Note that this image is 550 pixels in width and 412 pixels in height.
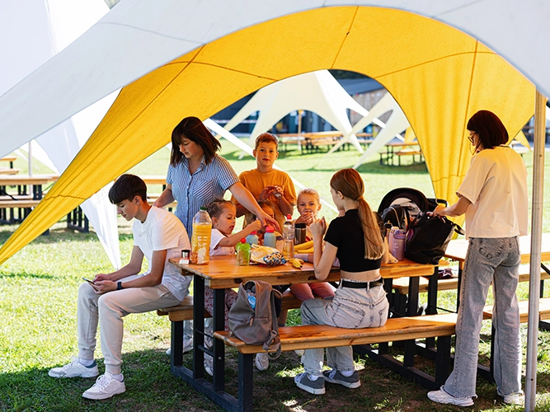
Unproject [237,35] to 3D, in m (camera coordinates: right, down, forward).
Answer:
(-0.26, -1.15, 4.99)

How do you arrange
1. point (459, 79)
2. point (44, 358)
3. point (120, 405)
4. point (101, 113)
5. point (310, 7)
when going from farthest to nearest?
point (101, 113) → point (459, 79) → point (44, 358) → point (120, 405) → point (310, 7)

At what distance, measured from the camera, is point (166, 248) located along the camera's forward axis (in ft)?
14.6

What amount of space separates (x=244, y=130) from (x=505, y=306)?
33.9m

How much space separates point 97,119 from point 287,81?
394 inches

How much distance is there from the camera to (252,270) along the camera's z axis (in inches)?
165

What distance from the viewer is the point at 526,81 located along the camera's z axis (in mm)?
6148

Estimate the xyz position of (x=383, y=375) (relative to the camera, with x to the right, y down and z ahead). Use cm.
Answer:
(70, 111, 485)

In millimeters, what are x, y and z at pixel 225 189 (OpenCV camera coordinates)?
(-335, -114, 5011)

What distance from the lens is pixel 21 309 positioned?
629 centimetres

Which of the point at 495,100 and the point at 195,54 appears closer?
the point at 195,54

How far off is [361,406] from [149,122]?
92.6 inches

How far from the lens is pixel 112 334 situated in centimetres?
431

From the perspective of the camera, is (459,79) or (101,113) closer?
(459,79)

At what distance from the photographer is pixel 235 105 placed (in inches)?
1516

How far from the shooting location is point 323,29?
17.4ft

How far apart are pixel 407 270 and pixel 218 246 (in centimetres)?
120

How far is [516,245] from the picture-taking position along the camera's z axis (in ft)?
13.8

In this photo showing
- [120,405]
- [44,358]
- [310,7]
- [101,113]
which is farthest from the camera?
[101,113]

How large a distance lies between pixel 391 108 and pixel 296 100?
272 cm

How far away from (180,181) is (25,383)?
5.35 ft

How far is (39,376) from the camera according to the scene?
4.67 m
